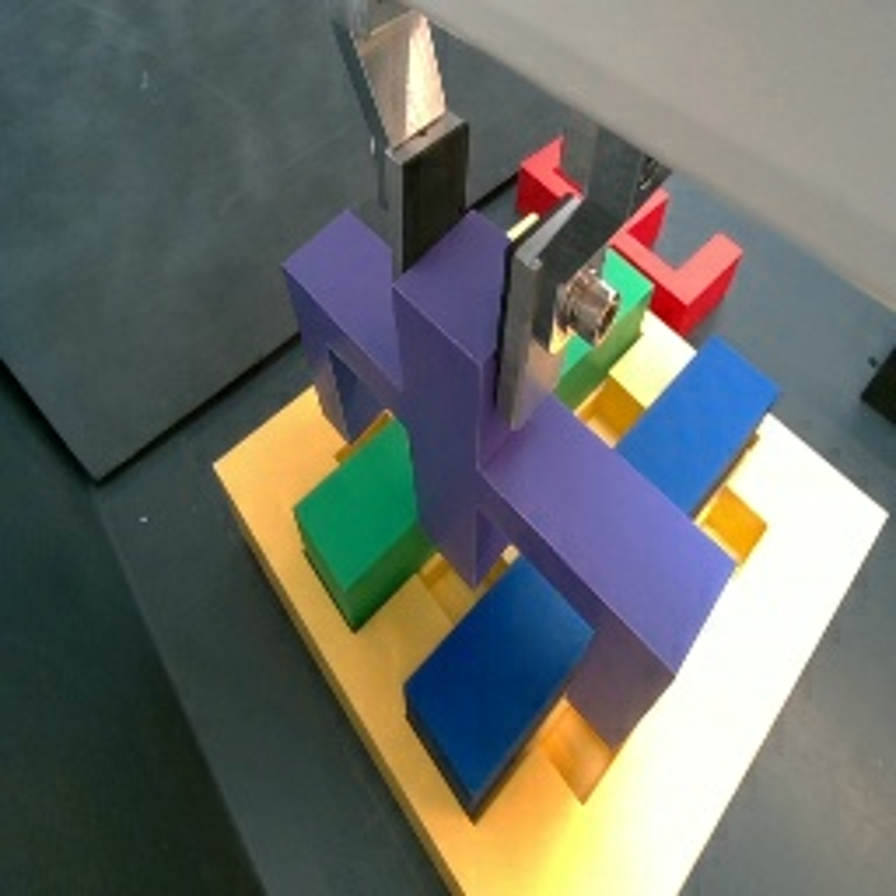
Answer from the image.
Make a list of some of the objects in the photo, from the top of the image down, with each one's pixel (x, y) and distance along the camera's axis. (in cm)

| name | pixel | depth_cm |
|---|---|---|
| red plastic block | [540, 180] | 41.4 |
| red plastic block | [684, 295] | 35.6 |
| green block | [586, 365] | 27.1 |
| blue block | [691, 435] | 24.0 |
| green block | [362, 533] | 21.7 |
| blue block | [474, 705] | 18.7 |
| yellow base board | [572, 817] | 19.7 |

